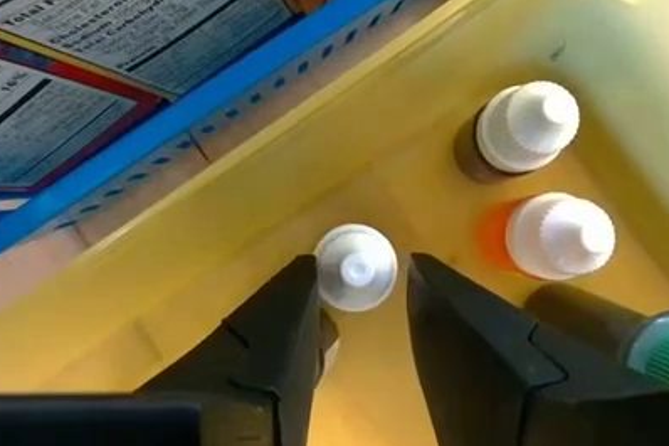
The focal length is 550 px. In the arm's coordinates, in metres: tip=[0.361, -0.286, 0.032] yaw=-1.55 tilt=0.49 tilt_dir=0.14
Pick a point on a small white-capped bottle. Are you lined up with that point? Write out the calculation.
Small white-capped bottle: at (353, 265)
Where the gripper would land: (372, 284)
Offset right in the picture ≈ -0.004 m
Offset up in the picture ≈ 0.003 m
Picture right, in the arm's axes = (cos(yaw), sin(yaw)) = (cos(-1.55), sin(-1.55)) = (0.021, -1.000)
Picture up, in the arm's axes = (-sin(yaw), cos(yaw)) = (1.000, 0.021)
Move = offset right × picture right + offset up × picture up = -0.004 × (0.021, -1.000) + 0.003 × (1.000, 0.021) = (0.003, 0.004) m
Target = tip + move = (0.361, -0.286) + (0.003, 0.004) = (0.364, -0.282) m
Length of the move = √(0.003² + 0.004²) = 0.005 m
Lined up (within 0.02 m)? 0.005 < 0.02, so yes
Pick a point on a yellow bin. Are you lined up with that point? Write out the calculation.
Yellow bin: at (661, 24)
Where the gripper would land: (372, 284)
Offset right in the picture ≈ 0.049 m
Offset up in the picture ≈ 0.045 m
Picture right, in the arm's axes = (cos(yaw), sin(yaw)) = (cos(-1.55), sin(-1.55)) = (0.021, -1.000)
Picture up, in the arm's axes = (-sin(yaw), cos(yaw)) = (1.000, 0.021)
Move = offset right × picture right + offset up × picture up = 0.049 × (0.021, -1.000) + 0.045 × (1.000, 0.021) = (0.046, -0.048) m
Target = tip + move = (0.361, -0.286) + (0.046, -0.048) = (0.407, -0.334) m
Length of the move = √(0.046² + (-0.048)²) = 0.066 m
Lined up (within 0.02 m)? 0.066 ≥ 0.02, so no
